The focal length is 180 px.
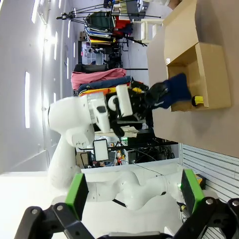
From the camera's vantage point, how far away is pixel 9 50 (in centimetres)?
231.9

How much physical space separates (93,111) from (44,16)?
182.97 inches

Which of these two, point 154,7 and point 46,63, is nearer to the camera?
point 154,7

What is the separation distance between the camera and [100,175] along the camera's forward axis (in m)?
1.922

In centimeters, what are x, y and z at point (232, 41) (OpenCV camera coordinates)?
(29.8, -21.3, 38.1)

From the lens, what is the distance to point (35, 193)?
1.801 metres

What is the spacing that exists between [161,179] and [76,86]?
1.643m

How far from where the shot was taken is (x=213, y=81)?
421 millimetres

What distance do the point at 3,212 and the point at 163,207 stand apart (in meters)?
1.995

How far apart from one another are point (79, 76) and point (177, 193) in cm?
176.4

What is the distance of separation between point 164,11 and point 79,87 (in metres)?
1.925

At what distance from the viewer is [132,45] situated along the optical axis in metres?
4.922

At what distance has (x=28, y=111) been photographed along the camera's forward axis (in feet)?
10.522

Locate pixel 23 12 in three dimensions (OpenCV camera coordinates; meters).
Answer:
(-1.824, -1.976, 2.597)

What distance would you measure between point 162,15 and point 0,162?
334.5 centimetres

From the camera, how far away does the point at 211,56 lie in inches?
16.62

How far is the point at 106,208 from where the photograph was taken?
1.724m

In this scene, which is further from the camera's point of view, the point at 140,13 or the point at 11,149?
the point at 140,13

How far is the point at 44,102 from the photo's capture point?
14.006ft

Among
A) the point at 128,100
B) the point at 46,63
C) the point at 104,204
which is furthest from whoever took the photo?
the point at 46,63

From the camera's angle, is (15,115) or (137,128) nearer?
(137,128)

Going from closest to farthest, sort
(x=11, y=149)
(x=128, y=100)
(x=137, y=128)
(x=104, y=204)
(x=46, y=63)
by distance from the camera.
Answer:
(x=128, y=100), (x=104, y=204), (x=137, y=128), (x=11, y=149), (x=46, y=63)

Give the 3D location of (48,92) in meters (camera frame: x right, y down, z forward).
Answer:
(-1.936, -0.725, 4.617)
